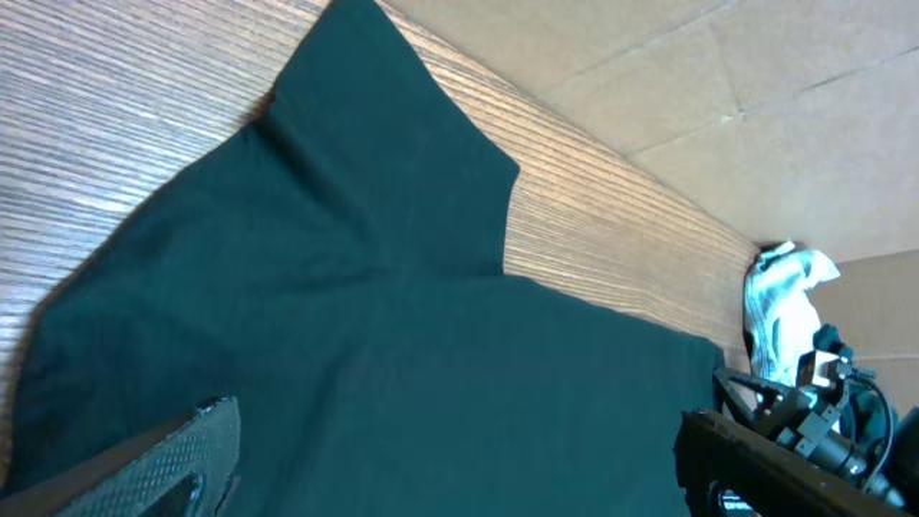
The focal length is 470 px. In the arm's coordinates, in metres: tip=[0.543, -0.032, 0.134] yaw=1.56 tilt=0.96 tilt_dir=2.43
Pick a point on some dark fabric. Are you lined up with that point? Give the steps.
Dark fabric: at (295, 287)
Where the gripper would land if lowered straight down: (234, 391)
Gap right in the image ≈ 0.022 m
Gap up in the image ≈ 0.046 m
Image right, in the arm's axes = (cos(yaw), sin(yaw)) = (cos(1.56), sin(1.56)) = (0.011, 1.000)
Image up, in the arm's axes = (-sin(yaw), cos(yaw)) = (-1.000, 0.011)
Move = gap right · image right + gap up · image up = 0.022 · (0.011, 1.000) + 0.046 · (-1.000, 0.011) = (-0.046, 0.023) m
New position = tip + move = (0.543, -0.032) + (-0.046, 0.023) = (0.497, -0.009) m
Length of the move = √((-0.046)² + 0.023²) = 0.051 m
Lined up (within 0.02 m)? 0.051 ≥ 0.02, so no
